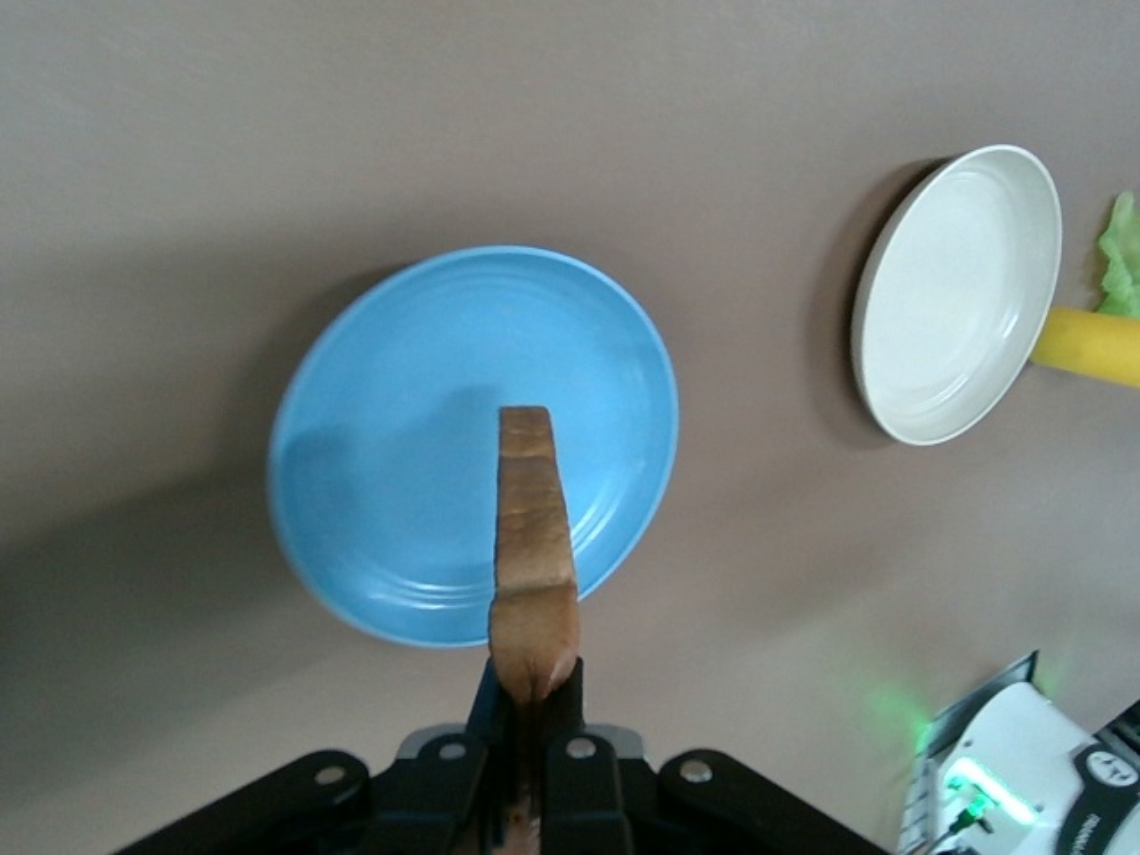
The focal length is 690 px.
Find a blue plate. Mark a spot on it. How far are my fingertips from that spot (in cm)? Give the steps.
Where the fingertips would meet: at (532, 696), depth ~ 16.4 cm
Blue plate: at (385, 431), depth ~ 31.4 cm
Forward = object depth - fingertip depth = 31.4 - 16.4 = 15.0 cm
Right of the fingertips ~ -7.6 cm
Down from the fingertips ~ -6.4 cm
Distance = sqrt(forward**2 + right**2 + down**2) = sqrt(15.0**2 + (-7.6)**2 + (-6.4)**2) = 18.0 cm
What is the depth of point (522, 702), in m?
0.142
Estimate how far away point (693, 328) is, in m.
0.387
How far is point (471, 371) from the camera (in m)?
0.324
